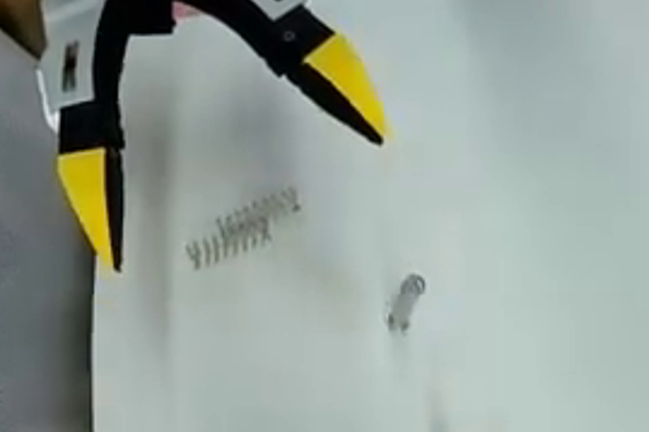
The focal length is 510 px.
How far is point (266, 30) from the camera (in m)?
0.196
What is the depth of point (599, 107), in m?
0.361
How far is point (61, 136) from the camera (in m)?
0.179
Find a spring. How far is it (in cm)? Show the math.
Pixel: (244, 228)
Edge pixels: (190, 255), (297, 206)
Span in the image = √((297 - 190)² + (255 - 206)²) = 118 px
True span ≈ 7.5 cm
Depth = focal length × true span / span in the image = 510 × 7.5 / 118 = 32.4 cm
